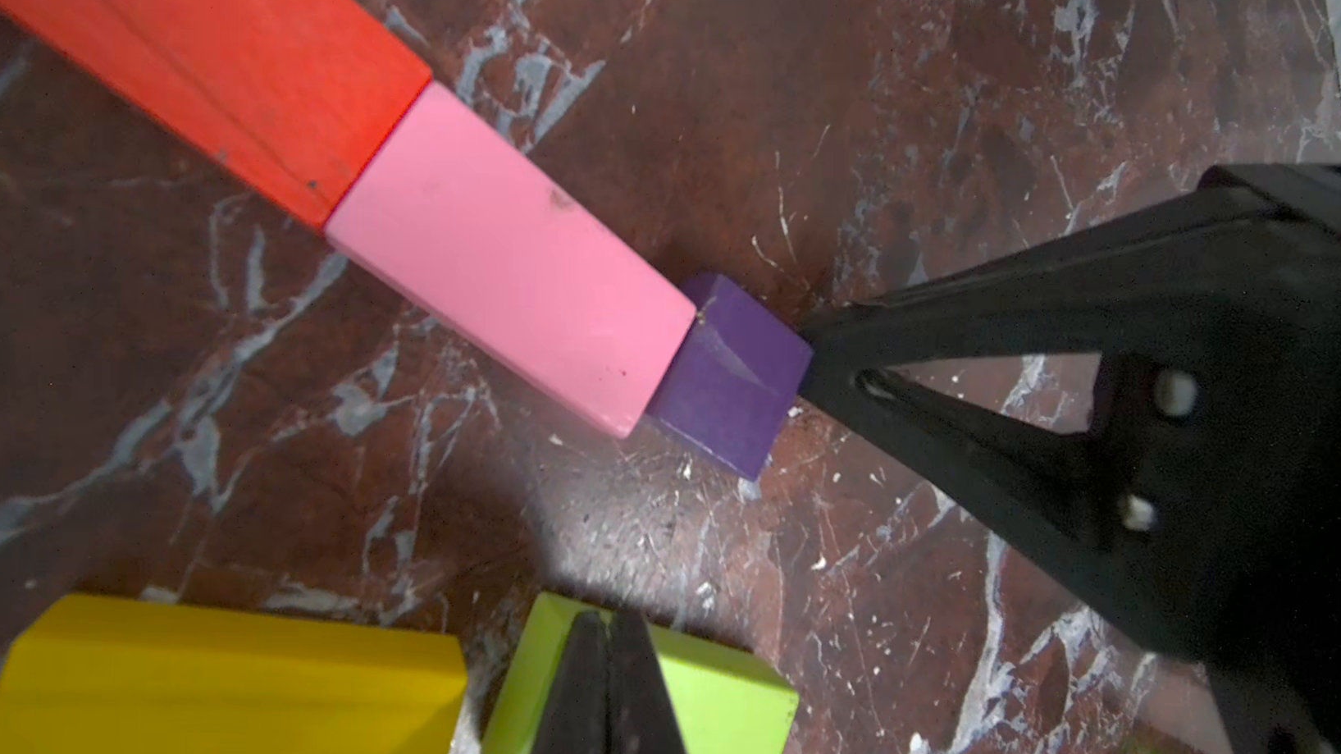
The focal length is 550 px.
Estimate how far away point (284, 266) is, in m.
0.092
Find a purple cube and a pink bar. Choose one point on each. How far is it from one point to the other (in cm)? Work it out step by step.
Purple cube: pixel (733, 381), depth ≈ 11.1 cm
Pink bar: pixel (508, 279), depth ≈ 9.2 cm
Gap across the image ≈ 4.5 cm
Depth gap = 11.1 − 9.2 = 1.9 cm
Total distance = √(gap across the image² + depth gap²) = √(4.5² + 1.9²) = 4.9 cm
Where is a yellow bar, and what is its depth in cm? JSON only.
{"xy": [208, 716], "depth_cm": 7.7}
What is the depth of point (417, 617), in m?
0.101
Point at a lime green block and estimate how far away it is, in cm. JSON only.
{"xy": [722, 716], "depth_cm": 11.1}
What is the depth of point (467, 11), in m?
0.103
